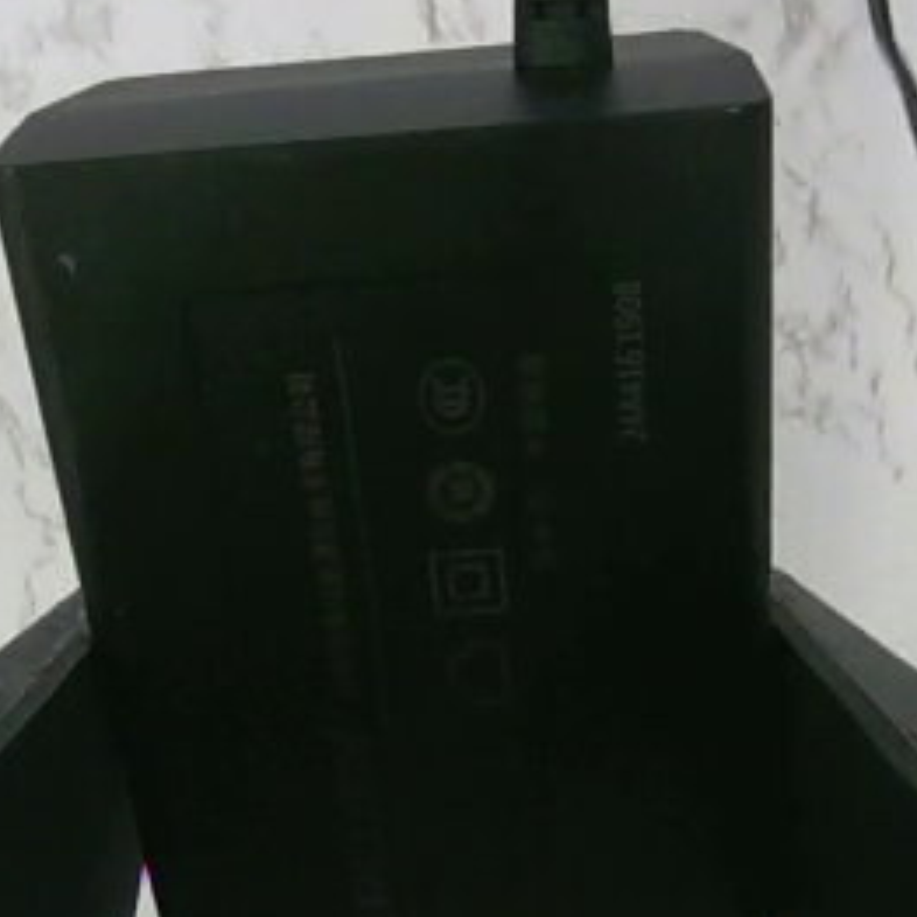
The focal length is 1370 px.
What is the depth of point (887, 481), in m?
0.465
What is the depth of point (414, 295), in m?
0.104
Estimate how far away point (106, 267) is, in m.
0.103
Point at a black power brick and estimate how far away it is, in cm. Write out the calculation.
Location: (407, 372)
Endpoints: (92, 622), (763, 580)
Size in the image = √((763 - 92)² + (622 - 580)²) = 672 px
Actual size ≈ 5.7 cm
Depth = focal length · actual size / size in the image = 1370 · 5.7 / 672 = 11.6 cm
